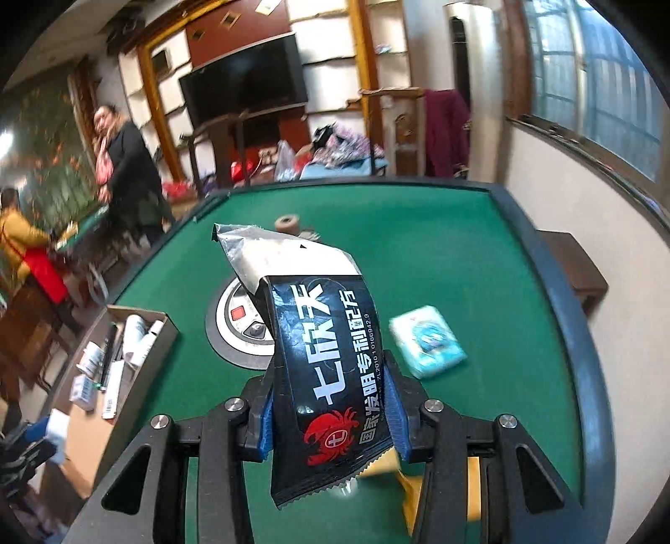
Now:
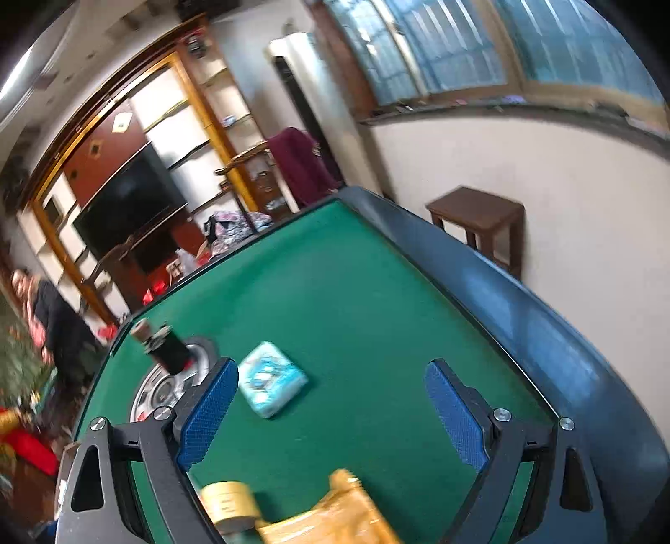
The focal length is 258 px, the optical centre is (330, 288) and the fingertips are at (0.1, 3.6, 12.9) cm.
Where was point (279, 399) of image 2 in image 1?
[440, 368]
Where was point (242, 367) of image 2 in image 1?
[404, 321]
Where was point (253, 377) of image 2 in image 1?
[419, 337]
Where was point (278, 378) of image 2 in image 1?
[445, 351]
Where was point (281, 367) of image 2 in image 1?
[448, 340]
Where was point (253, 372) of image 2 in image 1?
[419, 332]
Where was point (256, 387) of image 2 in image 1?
[423, 349]
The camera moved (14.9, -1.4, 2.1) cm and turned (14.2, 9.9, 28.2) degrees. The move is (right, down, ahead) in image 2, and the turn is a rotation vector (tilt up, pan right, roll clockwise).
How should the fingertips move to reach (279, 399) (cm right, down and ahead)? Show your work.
Match in image 1: (440, 368)
Lens distortion: too large to triangulate
Depth by eye ≈ 22.2 cm
Right of the camera ≈ -4.8 cm
Down from the camera ≈ 10.3 cm
Offset = (right, down, depth) − fingertips = (-4.8, 10.3, 22.2) − (0.1, 3.6, 12.9) = (-4.9, 6.7, 9.3) cm
Between the fingers? no
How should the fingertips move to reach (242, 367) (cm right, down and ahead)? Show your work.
Match in image 1: (404, 321)
Lens distortion: small
With the camera's turn undone = (404, 321) rotated by (-14.2, -9.9, -28.2) degrees = (384, 355)
Parallax in x = 384 − 242 = 142 px
Pixels from centre = 384 − 330 = 54 px
Depth = (focal length × move right − pixels from centre × move ahead) ÷ parallax = (258 × 14.9 − 54 × 2.1) ÷ 142 = (3844.2 − 113.4) ÷ 142 = 3730.8 ÷ 142 = 26.3 cm
Right of the camera ≈ -9.7 cm
Down from the camera ≈ 8.7 cm
Offset = (right, down, depth) − fingertips = (-9.7, 8.7, 26.3) − (0.1, 3.6, 12.9) = (-9.8, 5.1, 13.4) cm
Between the fingers? no
